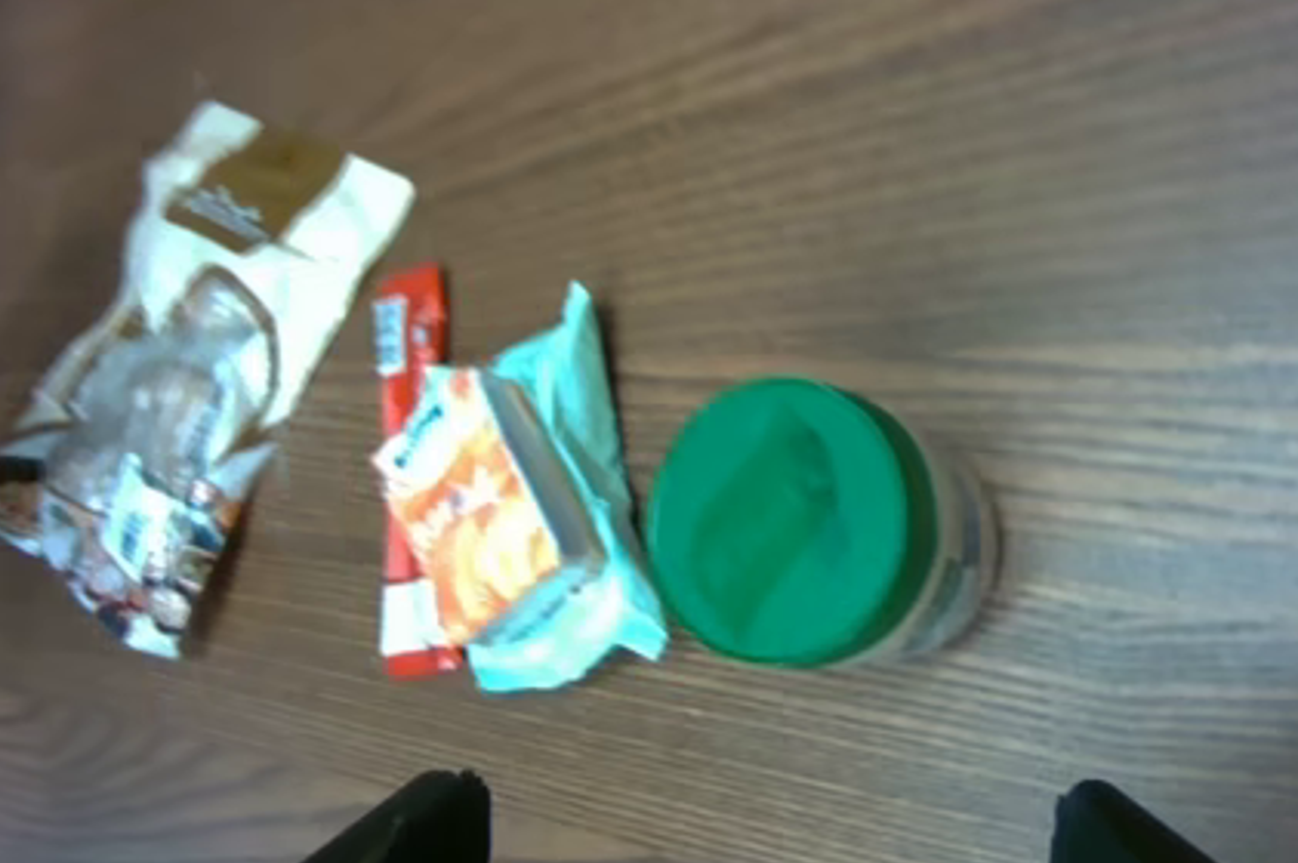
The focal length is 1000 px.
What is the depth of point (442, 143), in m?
0.409
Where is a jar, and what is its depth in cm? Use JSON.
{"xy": [821, 522], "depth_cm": 22.0}
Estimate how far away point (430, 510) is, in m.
0.307
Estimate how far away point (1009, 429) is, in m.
0.287
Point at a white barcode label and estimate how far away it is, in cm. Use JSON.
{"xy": [390, 309], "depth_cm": 39.7}
